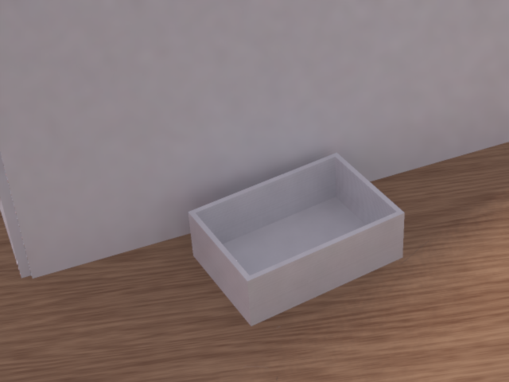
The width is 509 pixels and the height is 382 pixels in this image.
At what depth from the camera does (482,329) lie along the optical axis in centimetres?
63.9

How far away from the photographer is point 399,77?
2.335 ft

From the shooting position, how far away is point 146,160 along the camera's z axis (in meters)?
0.68

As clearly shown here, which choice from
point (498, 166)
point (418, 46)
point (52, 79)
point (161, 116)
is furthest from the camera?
point (498, 166)

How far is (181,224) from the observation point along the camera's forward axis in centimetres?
71.6

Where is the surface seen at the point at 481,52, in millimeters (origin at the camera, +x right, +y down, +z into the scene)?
(155, -95, 725)

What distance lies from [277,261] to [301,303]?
3.9cm

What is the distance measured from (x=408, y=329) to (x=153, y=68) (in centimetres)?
22.0

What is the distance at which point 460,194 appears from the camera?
740 mm

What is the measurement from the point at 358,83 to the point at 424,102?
5.8cm

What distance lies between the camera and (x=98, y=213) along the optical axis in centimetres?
68.5

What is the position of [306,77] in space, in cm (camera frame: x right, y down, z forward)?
(3.4, -7.3, 68.3)

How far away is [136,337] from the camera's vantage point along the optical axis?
64.9 cm

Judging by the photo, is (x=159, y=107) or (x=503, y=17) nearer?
(x=159, y=107)

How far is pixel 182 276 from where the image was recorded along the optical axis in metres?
0.69

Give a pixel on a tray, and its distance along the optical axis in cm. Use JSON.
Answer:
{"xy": [293, 229], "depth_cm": 71.6}

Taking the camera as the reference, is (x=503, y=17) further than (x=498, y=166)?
No

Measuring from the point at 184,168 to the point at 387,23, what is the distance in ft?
0.53
